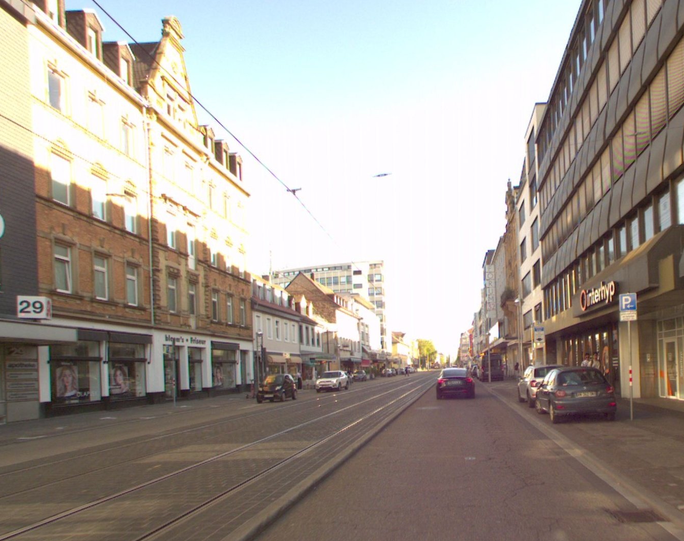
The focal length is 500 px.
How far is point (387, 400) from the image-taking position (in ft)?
71.6

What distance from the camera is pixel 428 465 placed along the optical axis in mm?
7317

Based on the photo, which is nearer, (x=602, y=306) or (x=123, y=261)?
(x=602, y=306)

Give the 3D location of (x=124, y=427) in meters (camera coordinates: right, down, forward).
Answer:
(-7.22, 5.40, 18.37)

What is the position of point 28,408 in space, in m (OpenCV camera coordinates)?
(-11.85, 5.49, 21.82)

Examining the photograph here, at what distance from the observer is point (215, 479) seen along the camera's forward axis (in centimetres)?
703

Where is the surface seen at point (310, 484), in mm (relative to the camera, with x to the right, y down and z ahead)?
(-393, 2682, 6197)

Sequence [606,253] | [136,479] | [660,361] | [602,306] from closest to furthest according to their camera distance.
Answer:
1. [136,479]
2. [602,306]
3. [660,361]
4. [606,253]

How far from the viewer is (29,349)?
22.5 m

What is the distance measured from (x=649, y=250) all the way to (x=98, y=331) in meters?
24.1

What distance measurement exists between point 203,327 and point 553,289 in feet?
75.8

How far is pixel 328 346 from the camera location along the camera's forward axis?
2849 inches

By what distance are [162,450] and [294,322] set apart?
43.8 meters

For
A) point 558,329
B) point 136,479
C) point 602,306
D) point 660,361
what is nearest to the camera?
point 136,479

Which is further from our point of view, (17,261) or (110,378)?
(110,378)

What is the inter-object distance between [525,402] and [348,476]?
43.3 feet

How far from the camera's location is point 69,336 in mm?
22183

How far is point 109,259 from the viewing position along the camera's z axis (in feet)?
91.6

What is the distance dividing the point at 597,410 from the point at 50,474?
1093cm

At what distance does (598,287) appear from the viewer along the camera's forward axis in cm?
1447

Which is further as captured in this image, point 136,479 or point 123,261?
point 123,261

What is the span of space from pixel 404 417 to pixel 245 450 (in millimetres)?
6244

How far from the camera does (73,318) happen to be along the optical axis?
24.9 m
